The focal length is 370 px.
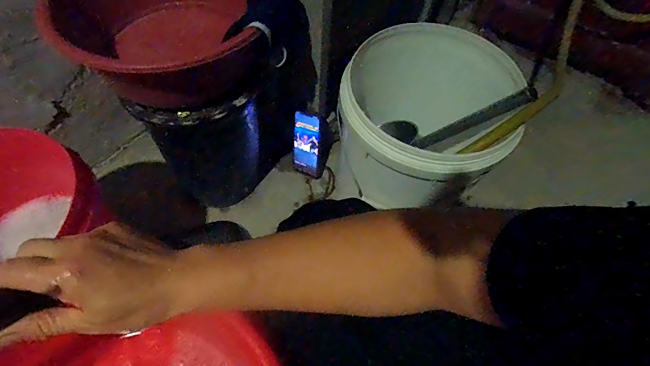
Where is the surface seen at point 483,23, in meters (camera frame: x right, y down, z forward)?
(0.288, -0.293, 0.696)

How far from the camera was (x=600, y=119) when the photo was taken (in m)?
0.58

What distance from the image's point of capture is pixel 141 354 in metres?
0.45

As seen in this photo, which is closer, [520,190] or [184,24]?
[520,190]

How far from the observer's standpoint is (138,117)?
83.6 cm

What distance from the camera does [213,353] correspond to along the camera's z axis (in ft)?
1.49

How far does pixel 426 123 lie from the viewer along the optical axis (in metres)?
0.86

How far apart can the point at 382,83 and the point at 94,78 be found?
2.089 ft

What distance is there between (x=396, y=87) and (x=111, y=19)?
2.063ft

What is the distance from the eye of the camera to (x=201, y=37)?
0.78 meters

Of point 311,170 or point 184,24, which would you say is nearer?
point 184,24

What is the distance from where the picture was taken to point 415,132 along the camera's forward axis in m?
0.89

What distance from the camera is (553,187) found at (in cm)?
65.6

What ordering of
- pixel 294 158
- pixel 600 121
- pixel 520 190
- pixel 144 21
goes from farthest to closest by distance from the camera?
pixel 294 158
pixel 144 21
pixel 520 190
pixel 600 121

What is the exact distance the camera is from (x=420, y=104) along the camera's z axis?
33.24 inches

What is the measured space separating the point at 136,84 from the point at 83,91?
108 millimetres

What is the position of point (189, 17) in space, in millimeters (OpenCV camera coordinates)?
(-287, -349, 756)

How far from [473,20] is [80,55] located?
0.80m

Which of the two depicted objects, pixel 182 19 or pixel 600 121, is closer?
pixel 600 121

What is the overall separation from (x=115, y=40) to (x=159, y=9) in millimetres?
121

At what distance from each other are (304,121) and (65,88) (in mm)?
521

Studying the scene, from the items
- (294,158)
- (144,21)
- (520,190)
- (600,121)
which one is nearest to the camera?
(600,121)

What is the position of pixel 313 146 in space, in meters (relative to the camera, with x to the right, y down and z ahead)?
(-0.029, -0.088, 0.900)
